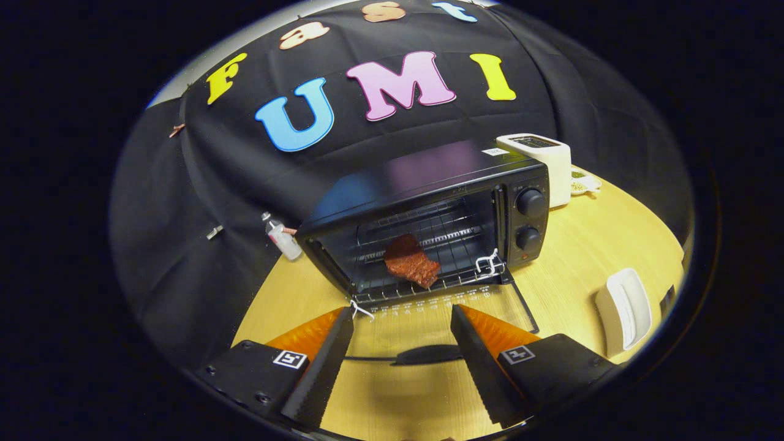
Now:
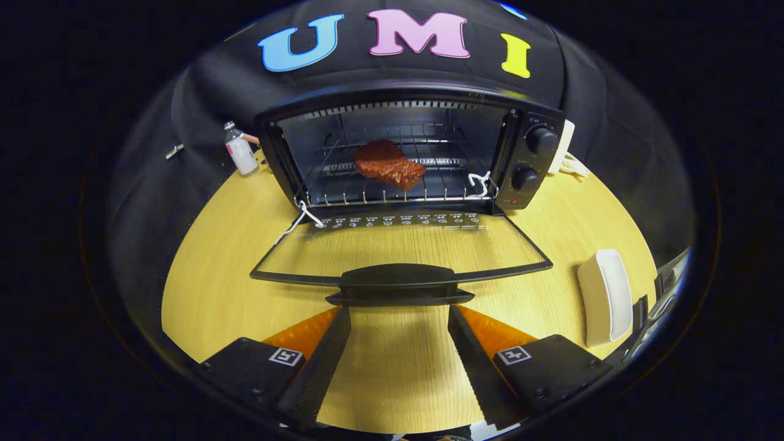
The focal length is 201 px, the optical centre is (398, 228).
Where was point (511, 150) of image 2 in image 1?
[506, 219]
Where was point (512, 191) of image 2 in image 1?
[519, 251]
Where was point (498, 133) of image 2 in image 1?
[491, 209]
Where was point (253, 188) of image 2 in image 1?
[303, 273]
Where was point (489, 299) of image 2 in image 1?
hidden
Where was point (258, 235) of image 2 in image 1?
[318, 314]
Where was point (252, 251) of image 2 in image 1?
hidden
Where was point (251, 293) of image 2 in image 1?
hidden
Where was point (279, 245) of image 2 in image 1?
hidden
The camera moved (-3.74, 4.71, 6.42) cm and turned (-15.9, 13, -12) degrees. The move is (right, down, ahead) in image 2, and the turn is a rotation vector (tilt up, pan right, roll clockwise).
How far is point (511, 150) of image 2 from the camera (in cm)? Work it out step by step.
In image 1: (506, 219)
Lens distortion: too large to triangulate
Depth by eye ≈ 18.5 cm
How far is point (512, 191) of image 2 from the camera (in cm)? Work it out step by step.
In image 1: (519, 251)
Lens distortion: too large to triangulate
Depth by eye ≈ 23.2 cm
